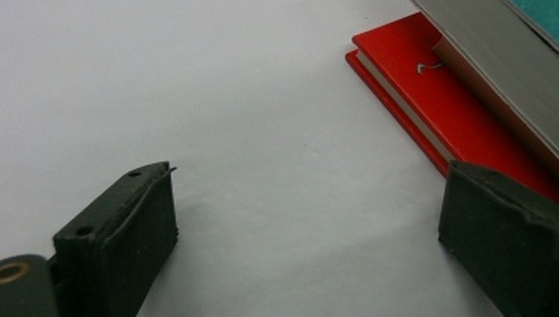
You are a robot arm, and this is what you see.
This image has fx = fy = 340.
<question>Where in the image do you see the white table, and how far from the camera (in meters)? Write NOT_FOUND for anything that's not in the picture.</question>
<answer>(184, 67), 0.132 m</answer>
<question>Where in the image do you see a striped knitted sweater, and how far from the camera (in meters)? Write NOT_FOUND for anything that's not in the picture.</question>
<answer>NOT_FOUND</answer>
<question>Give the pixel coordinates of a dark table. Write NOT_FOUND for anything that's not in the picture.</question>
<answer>NOT_FOUND</answer>
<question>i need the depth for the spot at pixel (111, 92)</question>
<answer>About 0.127 m.</answer>
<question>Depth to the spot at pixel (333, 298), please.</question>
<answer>About 0.093 m.</answer>
